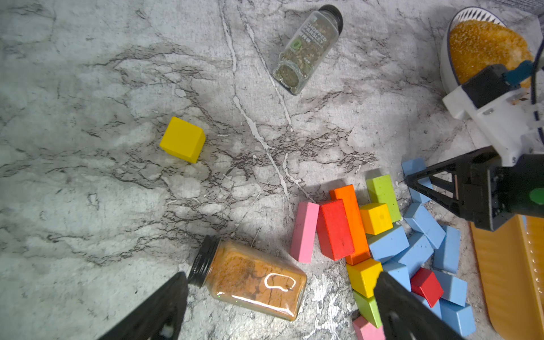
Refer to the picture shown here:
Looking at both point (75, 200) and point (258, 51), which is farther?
point (258, 51)

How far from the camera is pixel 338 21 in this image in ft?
0.77

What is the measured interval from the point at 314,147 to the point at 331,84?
0.09 m

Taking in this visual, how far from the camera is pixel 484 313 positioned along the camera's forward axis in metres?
0.29

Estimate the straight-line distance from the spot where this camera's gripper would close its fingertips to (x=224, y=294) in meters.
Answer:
0.09

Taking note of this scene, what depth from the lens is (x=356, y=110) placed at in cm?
27.3

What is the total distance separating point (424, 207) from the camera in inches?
10.47

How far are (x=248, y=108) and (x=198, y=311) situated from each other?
8.25 inches

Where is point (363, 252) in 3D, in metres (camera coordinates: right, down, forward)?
(0.104, 0.090, 0.232)

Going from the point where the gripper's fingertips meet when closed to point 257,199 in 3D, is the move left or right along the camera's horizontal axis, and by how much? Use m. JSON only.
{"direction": "left", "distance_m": 0.023}

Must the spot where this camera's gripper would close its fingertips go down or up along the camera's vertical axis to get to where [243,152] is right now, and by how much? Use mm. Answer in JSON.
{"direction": "up", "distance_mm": 73}

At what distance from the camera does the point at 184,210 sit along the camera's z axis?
0.20 meters

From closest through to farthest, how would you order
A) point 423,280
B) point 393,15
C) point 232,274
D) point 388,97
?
point 232,274 < point 423,280 < point 388,97 < point 393,15

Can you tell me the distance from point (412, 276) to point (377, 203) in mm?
100

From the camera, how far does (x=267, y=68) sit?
24.3cm

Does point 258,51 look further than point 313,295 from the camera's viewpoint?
Yes

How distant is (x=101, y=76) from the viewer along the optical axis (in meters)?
0.19

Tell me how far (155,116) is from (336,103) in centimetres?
22.4

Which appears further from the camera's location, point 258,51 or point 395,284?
point 258,51

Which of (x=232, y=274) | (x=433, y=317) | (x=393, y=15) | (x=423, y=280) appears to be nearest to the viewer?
(x=433, y=317)

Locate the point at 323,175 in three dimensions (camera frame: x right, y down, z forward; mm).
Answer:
(59, 3, 246)

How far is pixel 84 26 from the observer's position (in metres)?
0.19

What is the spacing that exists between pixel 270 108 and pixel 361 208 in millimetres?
164

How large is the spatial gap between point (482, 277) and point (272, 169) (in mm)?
359

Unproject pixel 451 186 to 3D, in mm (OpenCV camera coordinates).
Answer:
(208, 14, 228)

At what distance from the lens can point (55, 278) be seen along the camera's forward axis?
16.3cm

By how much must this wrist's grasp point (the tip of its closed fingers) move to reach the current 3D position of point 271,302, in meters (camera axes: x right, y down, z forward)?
(-0.006, 0.058, 0.075)
